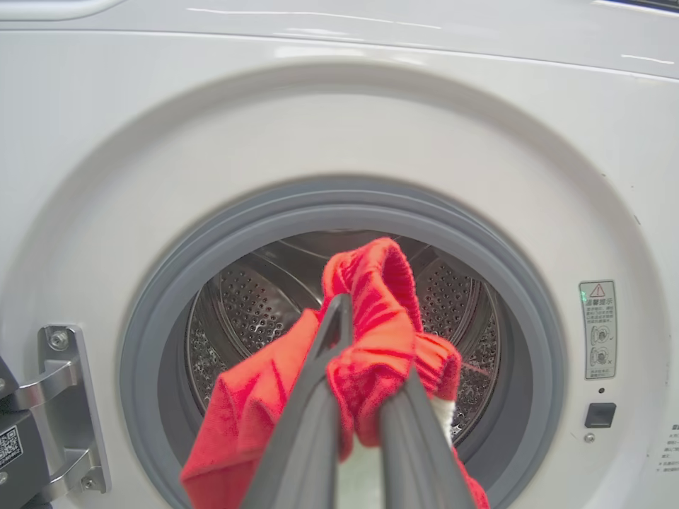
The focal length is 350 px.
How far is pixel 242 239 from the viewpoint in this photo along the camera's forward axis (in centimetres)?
19.5

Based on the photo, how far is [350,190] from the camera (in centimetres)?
18.5

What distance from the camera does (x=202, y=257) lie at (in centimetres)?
19.7

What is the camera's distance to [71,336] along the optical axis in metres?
0.207

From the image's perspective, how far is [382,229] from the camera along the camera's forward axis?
0.192m

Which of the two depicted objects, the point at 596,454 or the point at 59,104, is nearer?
the point at 59,104

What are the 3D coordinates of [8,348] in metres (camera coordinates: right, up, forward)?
(-0.189, -0.054, 0.202)

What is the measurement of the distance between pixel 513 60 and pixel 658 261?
0.142 m

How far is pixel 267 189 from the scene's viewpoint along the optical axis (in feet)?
0.620

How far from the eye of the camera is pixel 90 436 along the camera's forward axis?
0.742ft

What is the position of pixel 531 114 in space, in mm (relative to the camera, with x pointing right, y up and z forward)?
(98, 72, 167)

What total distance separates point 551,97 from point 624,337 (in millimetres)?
161

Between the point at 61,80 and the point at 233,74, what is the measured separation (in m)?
0.081

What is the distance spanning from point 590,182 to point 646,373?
0.139 meters

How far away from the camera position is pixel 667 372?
0.660 ft

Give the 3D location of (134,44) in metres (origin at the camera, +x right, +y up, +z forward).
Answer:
(-0.095, 0.097, 0.160)

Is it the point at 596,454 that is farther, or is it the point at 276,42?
the point at 596,454

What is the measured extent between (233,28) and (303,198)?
0.086 meters

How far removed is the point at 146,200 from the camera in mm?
189

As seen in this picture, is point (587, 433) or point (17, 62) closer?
point (17, 62)

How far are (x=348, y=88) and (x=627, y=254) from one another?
0.613 feet
